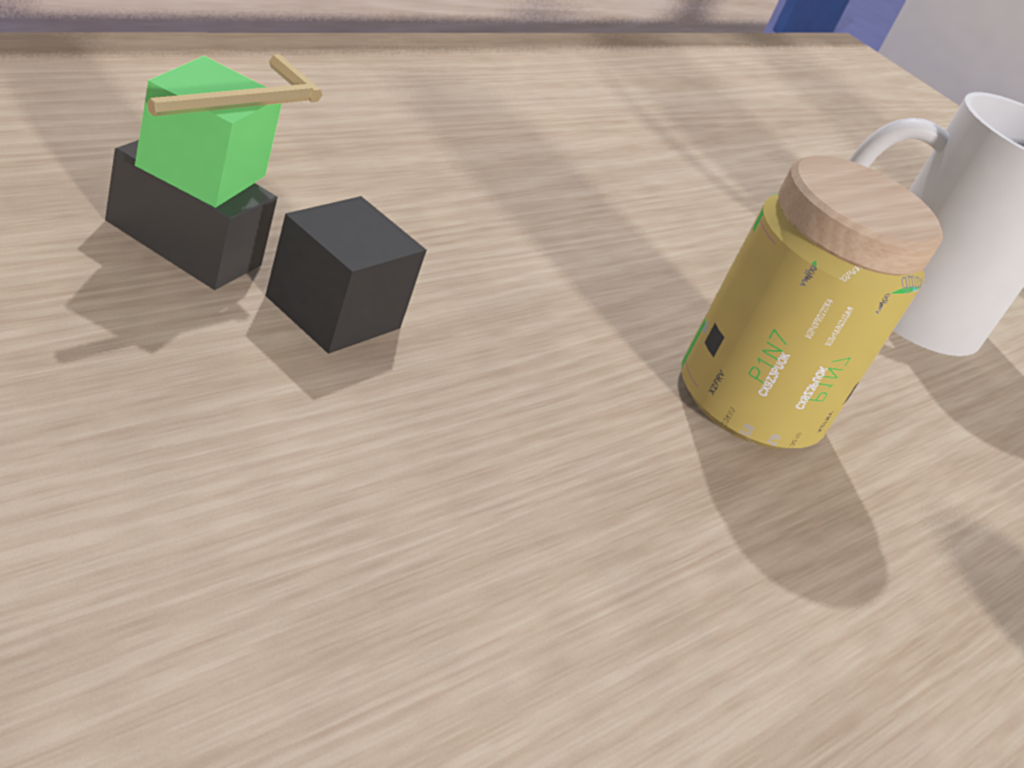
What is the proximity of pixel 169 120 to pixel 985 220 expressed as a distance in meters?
0.37

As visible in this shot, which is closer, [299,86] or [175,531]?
[175,531]

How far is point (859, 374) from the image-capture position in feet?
1.51

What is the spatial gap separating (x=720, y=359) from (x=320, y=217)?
0.17 m

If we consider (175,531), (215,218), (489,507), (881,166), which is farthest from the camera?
(881,166)

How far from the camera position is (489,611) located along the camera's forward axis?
0.36m

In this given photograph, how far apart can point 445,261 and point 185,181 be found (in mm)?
126

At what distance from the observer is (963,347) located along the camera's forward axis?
597 mm

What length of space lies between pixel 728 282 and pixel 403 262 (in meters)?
0.13

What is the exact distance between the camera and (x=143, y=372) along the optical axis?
395 millimetres

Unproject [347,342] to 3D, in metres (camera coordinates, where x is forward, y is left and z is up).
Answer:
(0.439, 0.062, 0.016)

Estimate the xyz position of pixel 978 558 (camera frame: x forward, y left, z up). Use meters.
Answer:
(0.469, -0.187, -0.070)

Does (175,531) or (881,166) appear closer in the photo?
(175,531)

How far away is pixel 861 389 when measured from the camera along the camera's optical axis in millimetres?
542

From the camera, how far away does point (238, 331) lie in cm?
42.8

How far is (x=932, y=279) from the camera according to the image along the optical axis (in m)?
0.58

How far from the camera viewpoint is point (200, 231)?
0.43 metres
